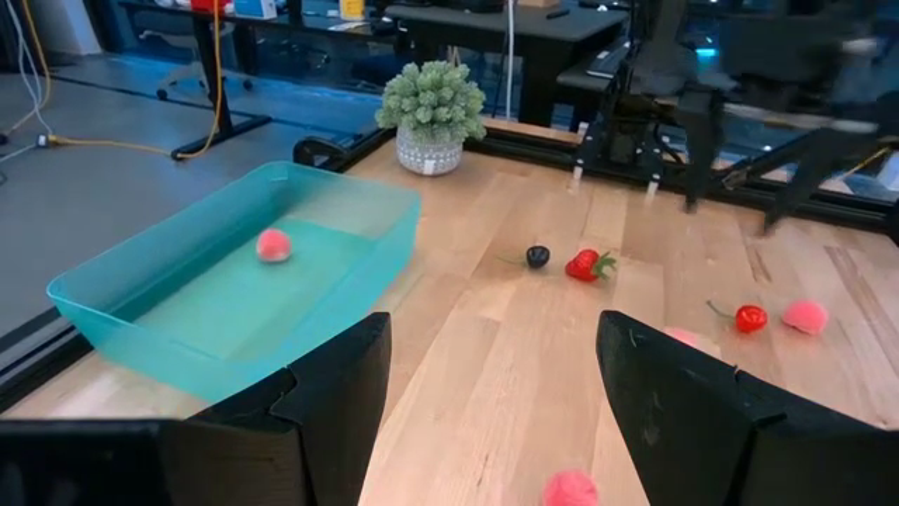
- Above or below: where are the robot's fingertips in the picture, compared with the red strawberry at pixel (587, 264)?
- The robot's fingertips appear below the red strawberry at pixel (587, 264) in the picture.
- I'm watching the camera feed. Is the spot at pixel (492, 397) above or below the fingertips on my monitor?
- The spot at pixel (492, 397) appears below the fingertips in the image.
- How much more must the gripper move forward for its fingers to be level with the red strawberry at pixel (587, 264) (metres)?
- 0.335 metres forward.
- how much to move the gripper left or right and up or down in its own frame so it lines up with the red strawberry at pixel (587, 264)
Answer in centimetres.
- To center the red strawberry at pixel (587, 264) on the tool axis, the gripper moves 12.5 centimetres to the right and 10.9 centimetres down.
